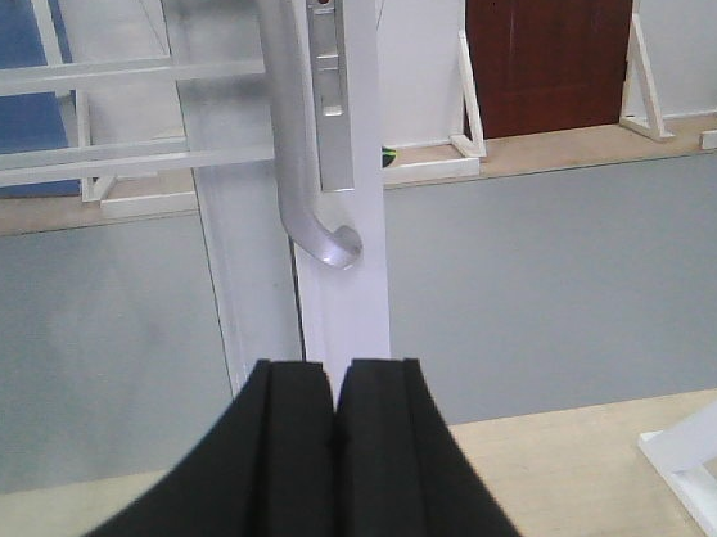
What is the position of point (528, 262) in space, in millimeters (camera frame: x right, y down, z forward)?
(568, -20, 2142)

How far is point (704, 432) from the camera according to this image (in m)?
1.111

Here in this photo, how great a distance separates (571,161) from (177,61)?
282.5 cm

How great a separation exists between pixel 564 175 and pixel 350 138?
8.453 feet

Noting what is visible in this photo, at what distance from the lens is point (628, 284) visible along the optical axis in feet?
6.473

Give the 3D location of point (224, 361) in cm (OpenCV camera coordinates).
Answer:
(-11.8, 8.2, 55.8)

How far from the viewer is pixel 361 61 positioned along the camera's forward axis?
0.451 metres

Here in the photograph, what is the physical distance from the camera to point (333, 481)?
8.3cm

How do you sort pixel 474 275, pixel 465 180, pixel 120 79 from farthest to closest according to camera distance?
pixel 465 180 > pixel 474 275 > pixel 120 79

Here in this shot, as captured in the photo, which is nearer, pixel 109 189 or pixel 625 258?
pixel 109 189

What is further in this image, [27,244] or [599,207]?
[599,207]

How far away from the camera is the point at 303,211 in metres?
0.441

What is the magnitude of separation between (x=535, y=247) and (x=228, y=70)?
1942mm

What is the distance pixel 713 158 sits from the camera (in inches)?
112.85

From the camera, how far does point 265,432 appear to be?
0.303 feet

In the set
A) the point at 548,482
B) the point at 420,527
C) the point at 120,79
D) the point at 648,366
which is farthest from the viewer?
the point at 648,366

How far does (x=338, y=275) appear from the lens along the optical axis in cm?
52.5

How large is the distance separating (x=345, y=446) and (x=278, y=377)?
0.022 m

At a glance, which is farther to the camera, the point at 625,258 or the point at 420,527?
the point at 625,258

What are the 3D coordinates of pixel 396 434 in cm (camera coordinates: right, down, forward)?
(0.5, 2.4, 9.1)

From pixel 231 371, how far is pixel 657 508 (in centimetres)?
94.3

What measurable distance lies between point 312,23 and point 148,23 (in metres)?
0.111

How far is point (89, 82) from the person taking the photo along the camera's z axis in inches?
17.28
